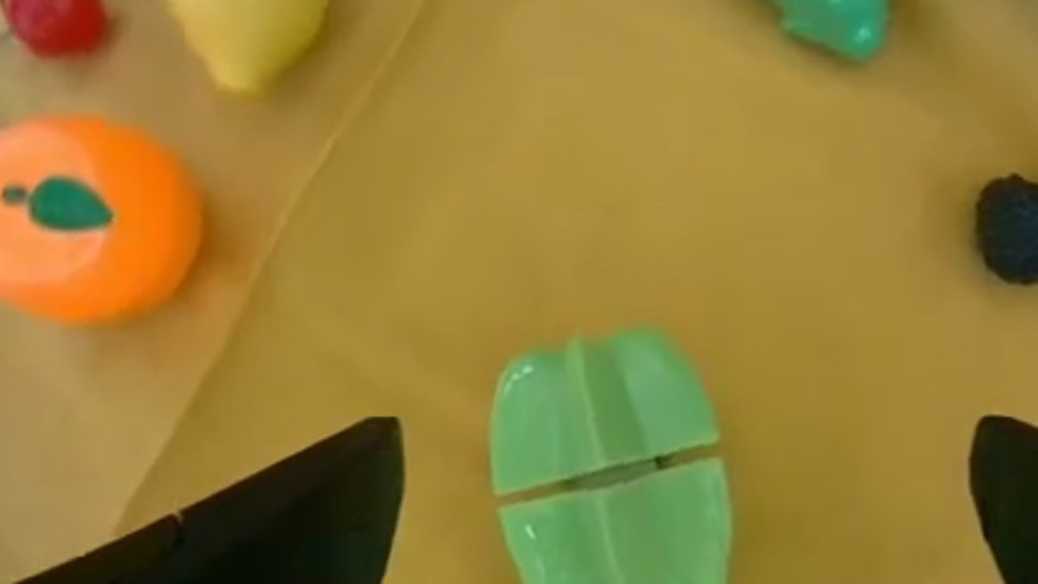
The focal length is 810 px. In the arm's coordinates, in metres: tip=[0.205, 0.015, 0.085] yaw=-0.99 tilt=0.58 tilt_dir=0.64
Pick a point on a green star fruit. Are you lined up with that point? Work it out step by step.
Green star fruit: pixel (615, 510)
Where the gripper would land: (651, 475)
Offset right in the image ~ -0.007 m
Offset up in the image ~ -0.007 m
Image right, in the arm's axes = (cos(yaw), sin(yaw)) = (cos(-0.99), sin(-0.99)) = (0.549, -0.836)
Image up, in the arm's axes = (-sin(yaw), cos(yaw)) = (0.836, 0.549)
Move = offset right * image right + offset up * image up = -0.007 * (0.549, -0.836) + (-0.007) * (0.836, 0.549) = (-0.010, 0.002) m
New position = tip + move = (0.205, 0.015) + (-0.010, 0.002) = (0.195, 0.017) m
Distance to move = sqrt((-0.010)**2 + 0.002**2) = 0.010 m
Lined up (within 0.02 m)? 0.010 < 0.02, so yes
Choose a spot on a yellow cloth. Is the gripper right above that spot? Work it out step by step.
Yellow cloth: pixel (532, 183)
Where the gripper would land: (651, 475)
Offset right in the image ~ -0.029 m
Offset up in the image ~ 0.079 m
Image right, in the arm's axes = (cos(yaw), sin(yaw)) = (cos(-0.99), sin(-0.99)) = (0.549, -0.836)
Image up, in the arm's axes = (-sin(yaw), cos(yaw)) = (0.836, 0.549)
Move = offset right * image right + offset up * image up = -0.029 * (0.549, -0.836) + 0.079 * (0.836, 0.549) = (0.050, 0.068) m
New position = tip + move = (0.205, 0.015) + (0.050, 0.068) = (0.255, 0.083) m
Distance to move = sqrt(0.050**2 + 0.068**2) = 0.084 m
Lined up (within 0.02 m)? 0.084 >= 0.02, so no
